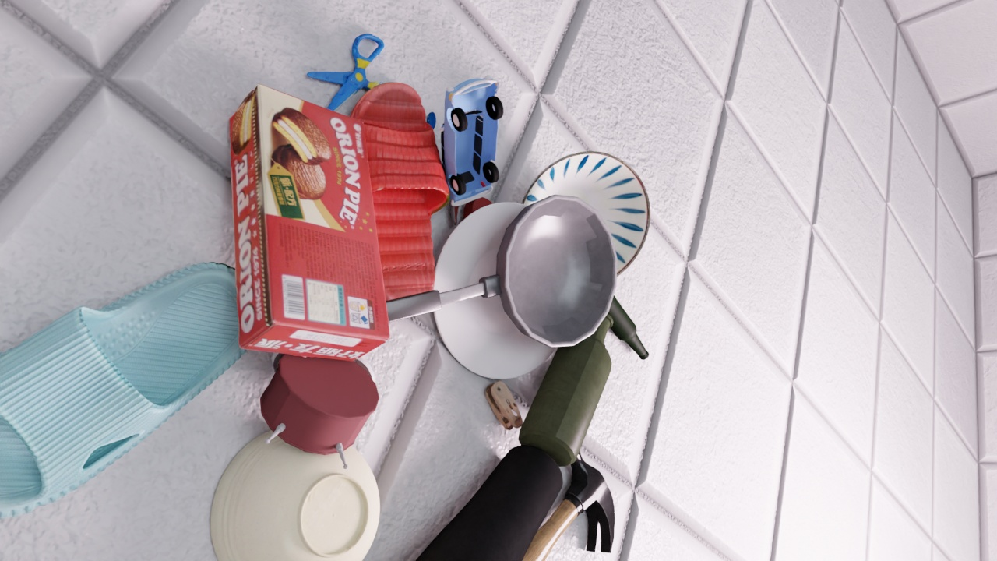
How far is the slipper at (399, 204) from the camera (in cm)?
74.9
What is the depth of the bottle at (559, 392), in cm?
86.3
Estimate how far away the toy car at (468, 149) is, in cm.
76.3
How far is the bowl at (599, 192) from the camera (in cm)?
92.3
